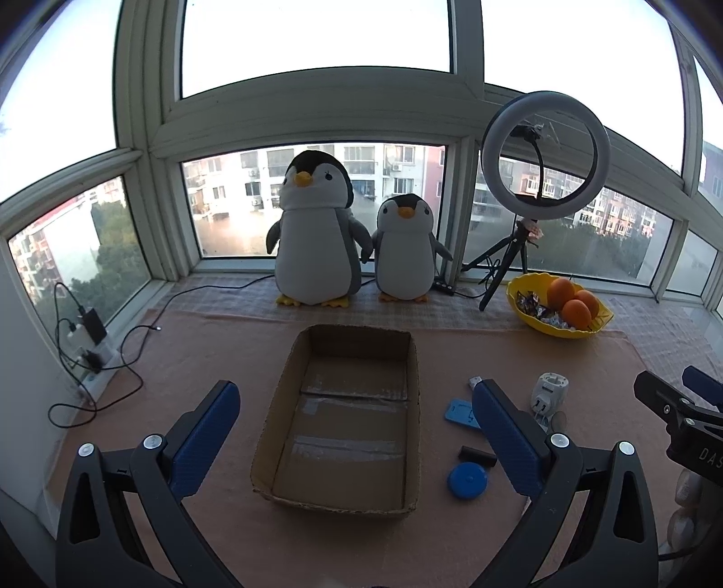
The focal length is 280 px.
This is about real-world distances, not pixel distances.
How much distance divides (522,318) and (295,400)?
43.7 centimetres

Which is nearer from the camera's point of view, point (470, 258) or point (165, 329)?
point (165, 329)

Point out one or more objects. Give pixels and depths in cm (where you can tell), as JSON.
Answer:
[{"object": "power strip", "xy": [92, 374]}, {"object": "empty cardboard box", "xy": [311, 497], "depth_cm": 26.1}, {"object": "blue round disc", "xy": [466, 481], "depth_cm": 26.2}]

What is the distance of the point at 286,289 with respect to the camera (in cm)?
55.5

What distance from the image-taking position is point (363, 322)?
525 millimetres

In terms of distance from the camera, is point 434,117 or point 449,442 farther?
point 434,117

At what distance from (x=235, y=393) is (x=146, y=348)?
0.515 m

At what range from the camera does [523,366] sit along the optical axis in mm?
419

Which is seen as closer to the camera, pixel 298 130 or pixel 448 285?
pixel 298 130

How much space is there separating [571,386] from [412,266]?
0.383 metres

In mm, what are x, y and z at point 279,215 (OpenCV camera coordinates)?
(-185, -207, 626)

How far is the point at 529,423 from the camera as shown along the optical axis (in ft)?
0.241

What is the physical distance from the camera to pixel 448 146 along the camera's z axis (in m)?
0.482

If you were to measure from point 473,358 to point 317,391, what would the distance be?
264mm

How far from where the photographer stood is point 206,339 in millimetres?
480

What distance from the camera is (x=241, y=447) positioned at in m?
0.313

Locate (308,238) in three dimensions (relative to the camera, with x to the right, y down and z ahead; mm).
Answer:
(-89, -117, 498)

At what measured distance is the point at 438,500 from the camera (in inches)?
10.14
